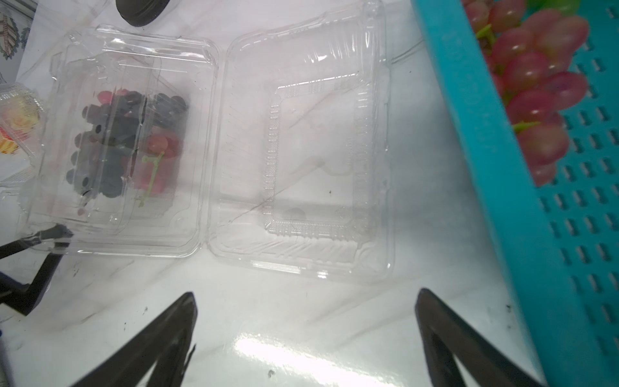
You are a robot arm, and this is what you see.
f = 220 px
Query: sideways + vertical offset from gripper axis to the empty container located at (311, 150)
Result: It's 7 mm right and 24 mm up in the gripper's frame.
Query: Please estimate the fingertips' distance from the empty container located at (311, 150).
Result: 138 mm away.
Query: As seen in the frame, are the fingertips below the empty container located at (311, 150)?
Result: Yes.
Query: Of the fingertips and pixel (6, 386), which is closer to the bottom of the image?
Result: Pixel (6, 386) is nearer the bottom of the image than the fingertips.
